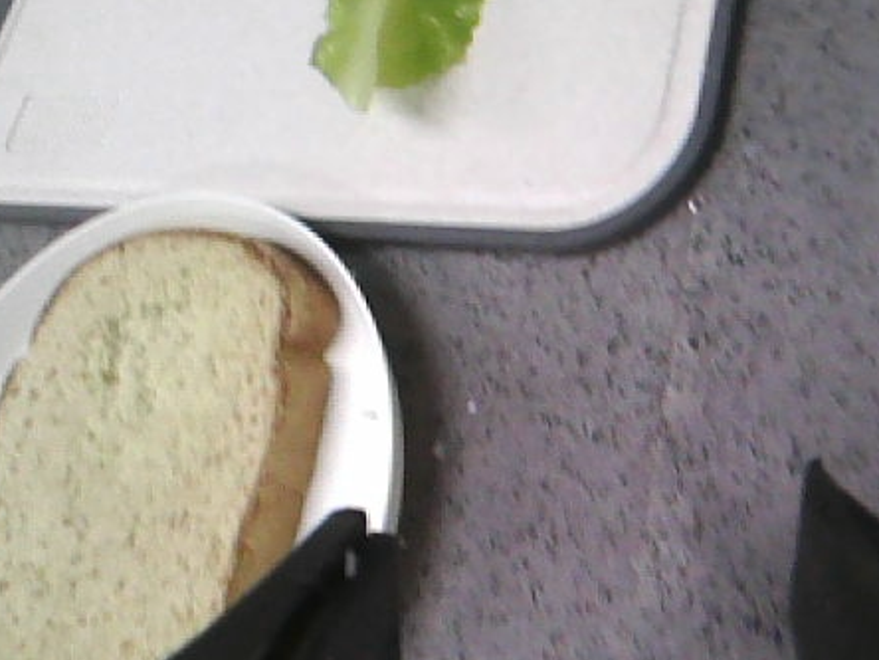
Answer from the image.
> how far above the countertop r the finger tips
11.9 centimeters
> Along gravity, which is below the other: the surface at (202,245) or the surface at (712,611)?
the surface at (712,611)
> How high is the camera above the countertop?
23.2 centimeters
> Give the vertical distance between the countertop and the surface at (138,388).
2.3 centimeters
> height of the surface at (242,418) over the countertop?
2.4 centimeters
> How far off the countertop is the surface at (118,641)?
2.1 centimeters
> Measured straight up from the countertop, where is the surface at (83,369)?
2.4 centimeters
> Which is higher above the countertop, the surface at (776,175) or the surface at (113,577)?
the surface at (113,577)
